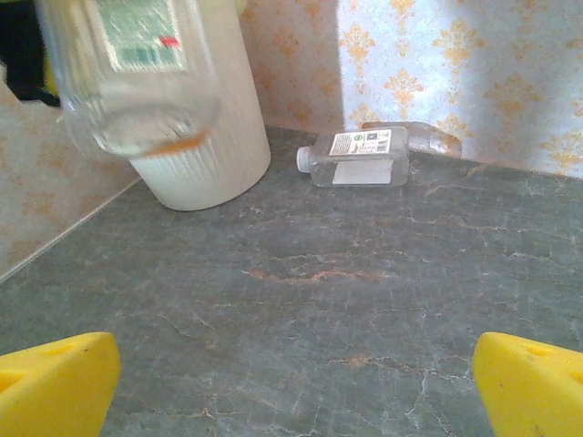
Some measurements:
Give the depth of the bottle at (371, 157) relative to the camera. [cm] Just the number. 49.1
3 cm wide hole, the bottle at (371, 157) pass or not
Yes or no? no
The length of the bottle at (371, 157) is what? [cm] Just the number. 16.3
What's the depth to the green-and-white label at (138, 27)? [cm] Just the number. 18.5
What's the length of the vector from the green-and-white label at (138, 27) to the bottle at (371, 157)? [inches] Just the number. 14.1
